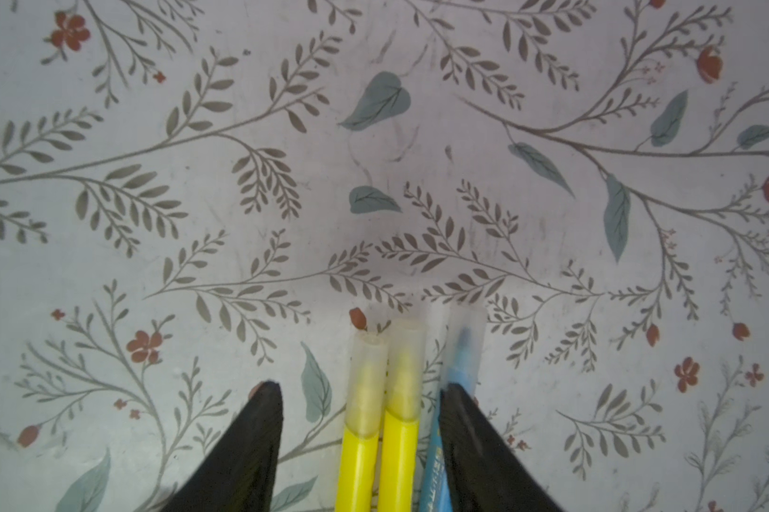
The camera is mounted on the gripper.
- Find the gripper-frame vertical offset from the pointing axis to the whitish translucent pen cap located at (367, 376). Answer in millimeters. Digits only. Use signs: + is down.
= 23
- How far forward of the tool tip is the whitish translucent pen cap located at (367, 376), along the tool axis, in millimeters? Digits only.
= 28
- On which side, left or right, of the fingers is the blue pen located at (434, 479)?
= right
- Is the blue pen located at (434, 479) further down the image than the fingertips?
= Yes.
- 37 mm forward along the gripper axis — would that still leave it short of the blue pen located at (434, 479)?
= No.
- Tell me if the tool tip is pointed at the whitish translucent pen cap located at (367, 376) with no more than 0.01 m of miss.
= No.
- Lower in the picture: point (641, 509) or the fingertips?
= Point (641, 509).
